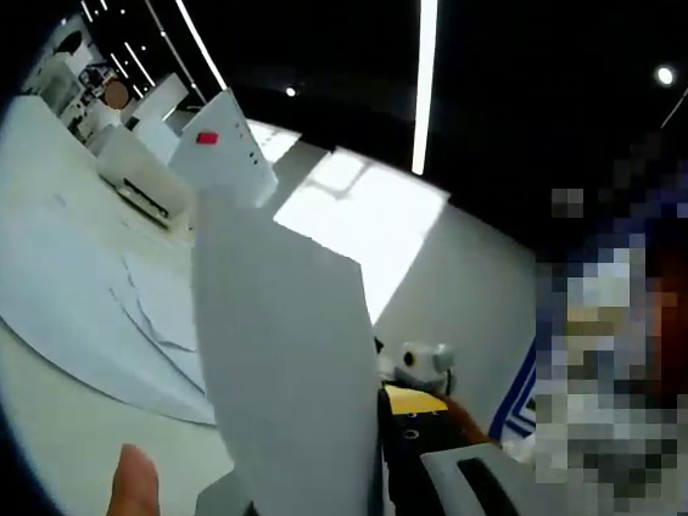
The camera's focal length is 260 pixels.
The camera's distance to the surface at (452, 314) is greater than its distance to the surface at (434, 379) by 2.02 metres.
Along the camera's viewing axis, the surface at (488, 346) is 2.14 metres out.
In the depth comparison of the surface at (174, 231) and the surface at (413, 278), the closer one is the surface at (174, 231).
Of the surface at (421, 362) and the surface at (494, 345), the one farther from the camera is the surface at (494, 345).
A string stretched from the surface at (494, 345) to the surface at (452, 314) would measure 0.56 metres.
